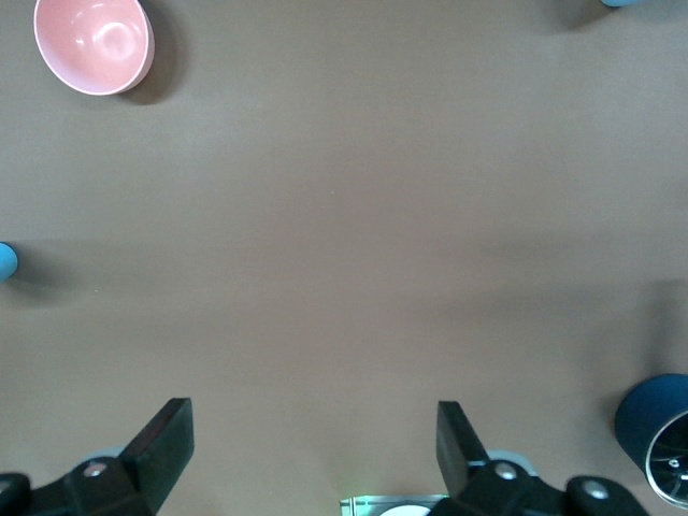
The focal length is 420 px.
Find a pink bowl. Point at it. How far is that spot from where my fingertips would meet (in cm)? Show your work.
Where the fingertips would meet: pixel (319, 411), depth ~ 16.4 cm
Pink bowl: pixel (97, 43), depth ~ 52.3 cm
Forward = object depth - fingertip depth = 52.3 - 16.4 = 35.9 cm
Right of the fingertips ~ -30.6 cm
Down from the fingertips ~ -33.4 cm
Straight-line distance = sqrt(forward**2 + right**2 + down**2) = sqrt(35.9**2 + (-30.6)**2 + (-33.4)**2) = 57.8 cm
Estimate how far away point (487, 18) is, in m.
0.51
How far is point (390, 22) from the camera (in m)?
0.52
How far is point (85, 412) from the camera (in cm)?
67.9
